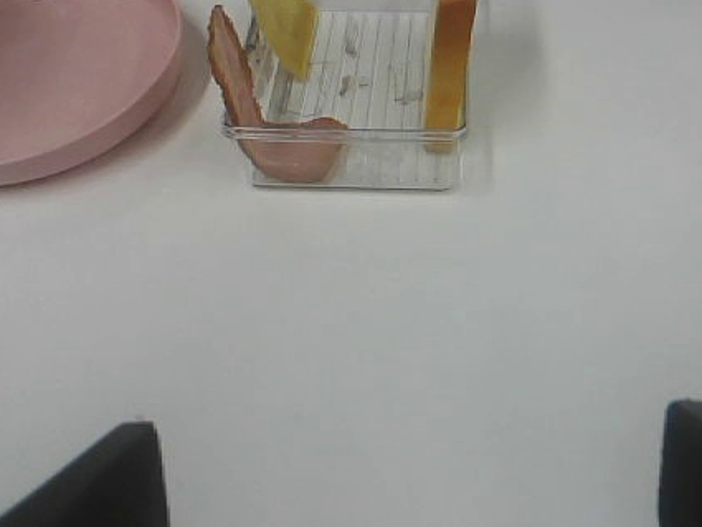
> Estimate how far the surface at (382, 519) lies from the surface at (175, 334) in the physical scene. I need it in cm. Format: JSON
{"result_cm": 14.1}
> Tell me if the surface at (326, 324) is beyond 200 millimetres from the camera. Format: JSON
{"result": true}
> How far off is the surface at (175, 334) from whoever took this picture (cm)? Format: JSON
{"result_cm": 41.7}
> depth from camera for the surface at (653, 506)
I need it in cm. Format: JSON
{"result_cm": 34.3}
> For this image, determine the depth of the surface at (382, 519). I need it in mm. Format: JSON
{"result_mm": 349}
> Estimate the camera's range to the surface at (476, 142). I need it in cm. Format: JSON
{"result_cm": 48.8}
